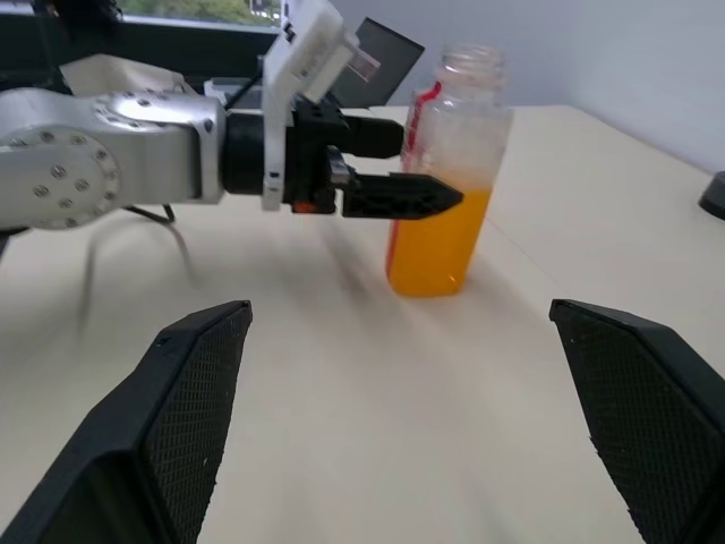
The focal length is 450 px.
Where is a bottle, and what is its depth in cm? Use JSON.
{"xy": [459, 125], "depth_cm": 25.4}
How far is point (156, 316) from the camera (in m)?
0.276
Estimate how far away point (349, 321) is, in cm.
29.1
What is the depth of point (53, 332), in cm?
25.7
